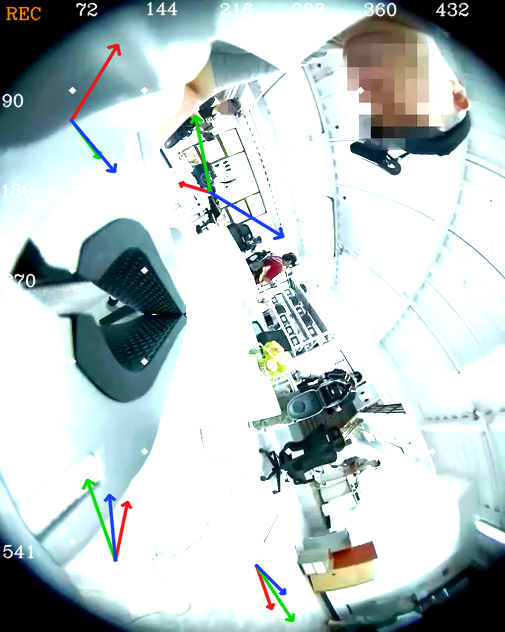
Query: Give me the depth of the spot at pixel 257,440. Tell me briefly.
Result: Estimated at 1.84 m.
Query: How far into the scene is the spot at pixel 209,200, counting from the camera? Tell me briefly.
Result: It's roughly 2.10 m from the lens.
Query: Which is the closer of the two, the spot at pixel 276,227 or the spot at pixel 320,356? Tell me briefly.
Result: Looks like the spot at pixel 320,356.
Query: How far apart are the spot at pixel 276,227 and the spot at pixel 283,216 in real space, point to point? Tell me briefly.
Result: ~0.83 m
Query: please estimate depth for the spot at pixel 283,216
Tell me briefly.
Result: Around 4.25 m.
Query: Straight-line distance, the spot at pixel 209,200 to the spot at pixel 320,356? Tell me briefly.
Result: It comes to 3.78 m.
